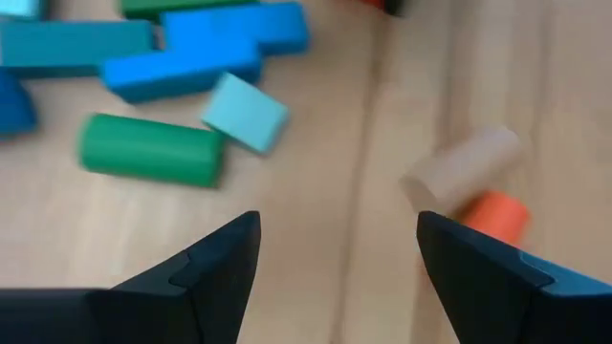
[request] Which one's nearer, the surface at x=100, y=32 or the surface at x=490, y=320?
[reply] the surface at x=490, y=320
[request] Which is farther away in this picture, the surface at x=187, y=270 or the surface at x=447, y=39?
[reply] the surface at x=447, y=39
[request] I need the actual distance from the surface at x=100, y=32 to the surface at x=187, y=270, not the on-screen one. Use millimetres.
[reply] 155 mm
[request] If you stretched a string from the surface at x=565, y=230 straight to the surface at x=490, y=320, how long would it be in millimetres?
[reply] 183 mm
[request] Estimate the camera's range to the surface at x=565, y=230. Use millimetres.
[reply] 201 mm
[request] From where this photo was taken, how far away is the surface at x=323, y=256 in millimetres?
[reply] 176 mm
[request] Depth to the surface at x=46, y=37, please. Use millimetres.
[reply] 154 mm
